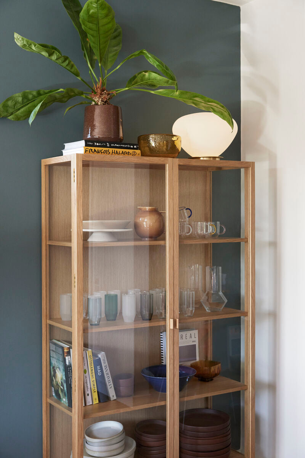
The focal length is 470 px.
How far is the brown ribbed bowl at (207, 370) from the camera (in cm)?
230.5
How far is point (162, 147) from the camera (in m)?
2.137
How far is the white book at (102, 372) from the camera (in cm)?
203.7
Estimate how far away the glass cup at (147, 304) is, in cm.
212.5
